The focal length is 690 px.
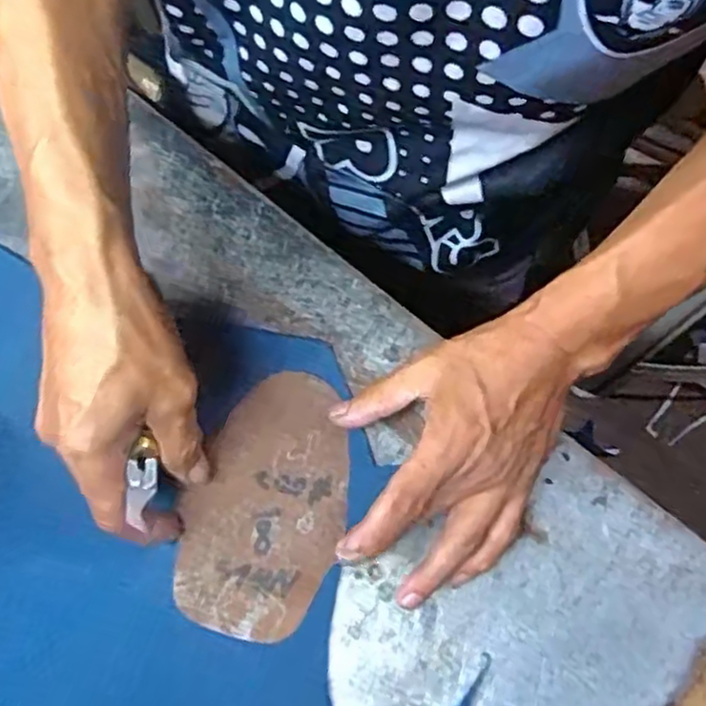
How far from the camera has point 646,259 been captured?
340 mm

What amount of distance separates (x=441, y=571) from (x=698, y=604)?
13.7 cm

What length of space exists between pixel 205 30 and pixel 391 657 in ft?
1.105

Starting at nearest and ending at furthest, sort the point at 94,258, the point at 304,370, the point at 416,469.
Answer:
the point at 94,258, the point at 416,469, the point at 304,370

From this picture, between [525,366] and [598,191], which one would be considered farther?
[598,191]

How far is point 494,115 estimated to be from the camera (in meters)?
0.314

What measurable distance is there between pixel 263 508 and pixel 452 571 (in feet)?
0.349

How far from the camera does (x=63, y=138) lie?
0.298 m

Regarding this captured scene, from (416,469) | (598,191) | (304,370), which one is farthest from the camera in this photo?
(598,191)

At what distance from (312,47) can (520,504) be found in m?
0.251

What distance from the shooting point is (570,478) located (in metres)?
0.389

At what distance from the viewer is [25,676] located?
411 mm

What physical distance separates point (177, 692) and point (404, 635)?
147 millimetres

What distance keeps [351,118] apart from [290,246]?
100 mm

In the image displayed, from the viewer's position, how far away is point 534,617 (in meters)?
0.372

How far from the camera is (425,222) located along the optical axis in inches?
20.50

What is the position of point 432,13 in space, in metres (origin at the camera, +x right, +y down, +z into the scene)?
(0.032, -0.134, 0.264)

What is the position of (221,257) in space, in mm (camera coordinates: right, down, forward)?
(-82, -60, 427)

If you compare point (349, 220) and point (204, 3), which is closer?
point (204, 3)

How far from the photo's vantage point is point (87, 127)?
12.00 inches

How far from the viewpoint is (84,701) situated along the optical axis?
0.416m

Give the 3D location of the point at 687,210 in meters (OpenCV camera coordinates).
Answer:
(0.164, -0.070, 0.330)

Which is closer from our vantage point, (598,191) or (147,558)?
(147,558)
